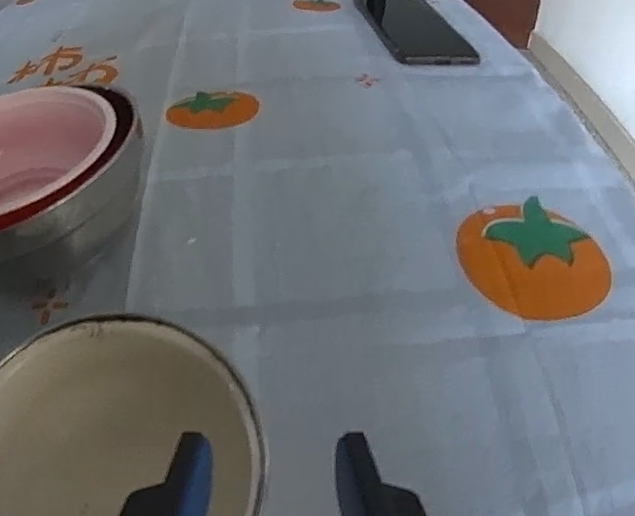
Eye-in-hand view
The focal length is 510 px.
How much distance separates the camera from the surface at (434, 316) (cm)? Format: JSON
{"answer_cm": 21.7}

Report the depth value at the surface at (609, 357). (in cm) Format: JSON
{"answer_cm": 20.3}

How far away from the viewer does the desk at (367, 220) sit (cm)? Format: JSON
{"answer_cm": 25.7}

